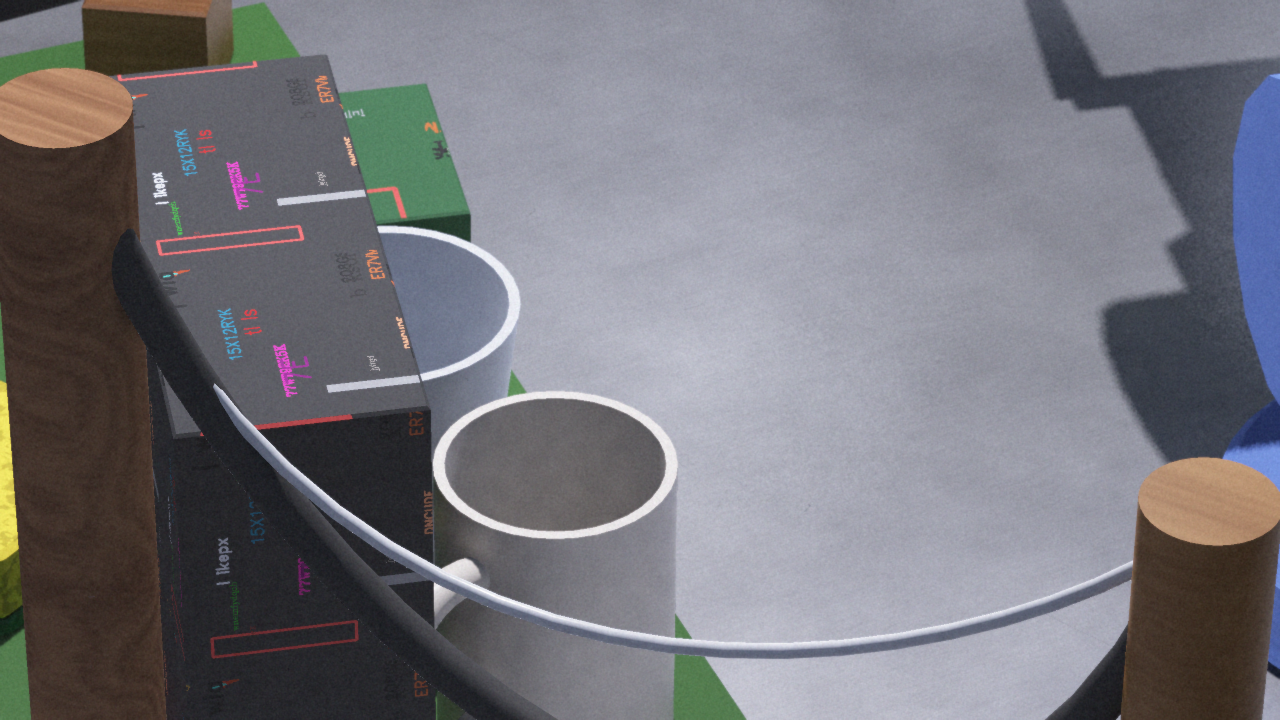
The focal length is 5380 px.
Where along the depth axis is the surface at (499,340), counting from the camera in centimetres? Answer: 148 cm.
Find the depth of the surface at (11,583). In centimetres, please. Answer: 152 cm.
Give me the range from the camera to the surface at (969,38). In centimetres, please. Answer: 179 cm.
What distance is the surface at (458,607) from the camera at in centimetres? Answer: 145 cm.
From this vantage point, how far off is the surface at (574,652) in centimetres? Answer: 144 cm.
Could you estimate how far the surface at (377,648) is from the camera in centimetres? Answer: 129 cm.
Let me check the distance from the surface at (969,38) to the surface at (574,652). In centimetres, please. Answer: 42 cm.
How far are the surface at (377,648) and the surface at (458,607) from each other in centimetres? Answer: 16 cm.
